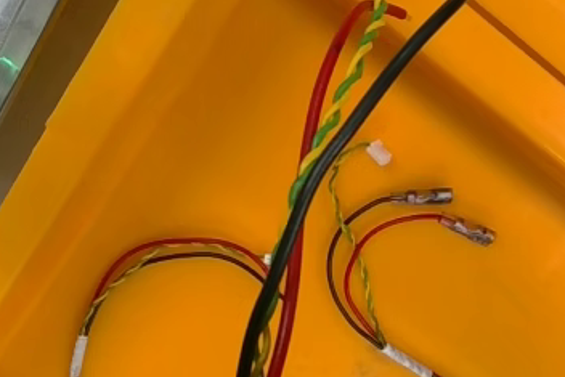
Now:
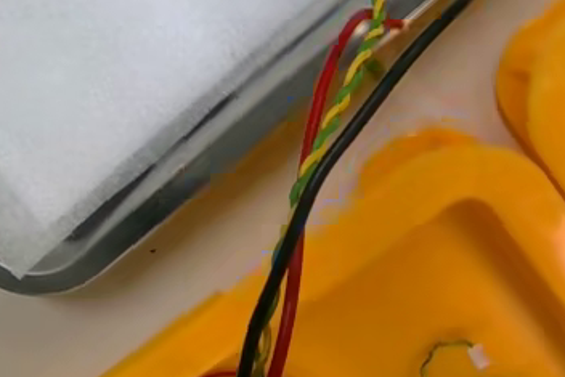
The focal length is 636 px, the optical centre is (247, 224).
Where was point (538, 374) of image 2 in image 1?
[450, 159]
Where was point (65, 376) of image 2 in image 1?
hidden
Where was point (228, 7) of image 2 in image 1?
out of view
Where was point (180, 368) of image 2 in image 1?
[39, 202]
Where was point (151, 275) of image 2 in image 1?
hidden
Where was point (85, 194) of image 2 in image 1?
out of view
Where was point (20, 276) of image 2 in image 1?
out of view
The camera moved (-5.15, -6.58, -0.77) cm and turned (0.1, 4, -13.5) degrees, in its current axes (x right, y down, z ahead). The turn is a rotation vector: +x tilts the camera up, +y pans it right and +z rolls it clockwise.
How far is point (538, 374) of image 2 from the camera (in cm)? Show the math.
In image 1: (450, 159)
Lens distortion: small
Without the rotation = (450, 159) rotated by (-0.1, -4, 13.5) degrees = (412, 204)
Shift in y = 204 - 374 = -170 px
Pixels from centre = 204 - 224 = -20 px
Depth = (focal length * move down - pixels from centre * move ahead) / shift = (636 * (-6.58) - (-20) * (-0.77)) / (-170) = (-4184.88 - 15.4) / (-170) = -4200.28 / (-170) = 24.7 cm
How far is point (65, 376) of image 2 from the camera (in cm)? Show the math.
In image 1: hidden, so can't triangulate
Depth ≈ 28.2 cm
